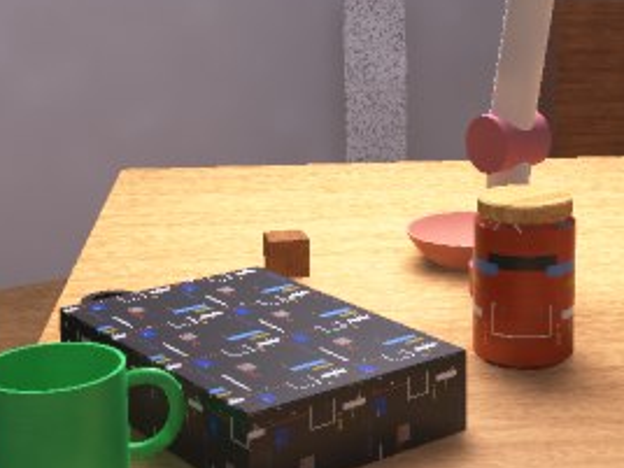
<question>Between the jar seen at (525, 278) and the point at (459, 185), which is nearer the lens?</question>
<answer>The jar seen at (525, 278)</answer>
<question>Report the point-to-point distance between the jar seen at (525, 278) and the mug seen at (61, 431).</question>
<answer>38.3 cm</answer>
<question>Of the point at (187, 459) and the point at (462, 254), which is a longer way from the camera?</question>
<answer>The point at (462, 254)</answer>
